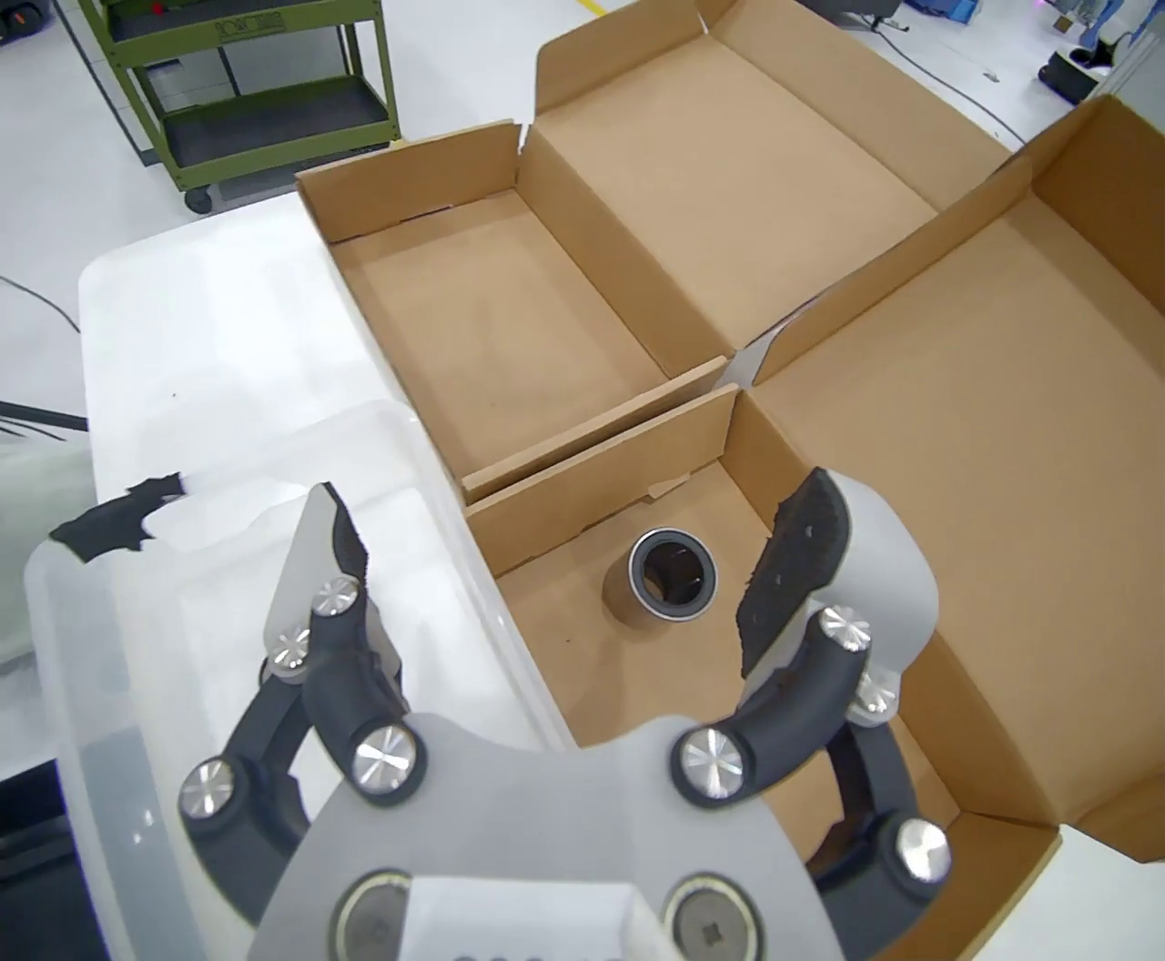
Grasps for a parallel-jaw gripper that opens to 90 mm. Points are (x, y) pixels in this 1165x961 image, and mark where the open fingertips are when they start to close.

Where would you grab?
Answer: [[624, 530], [689, 639]]

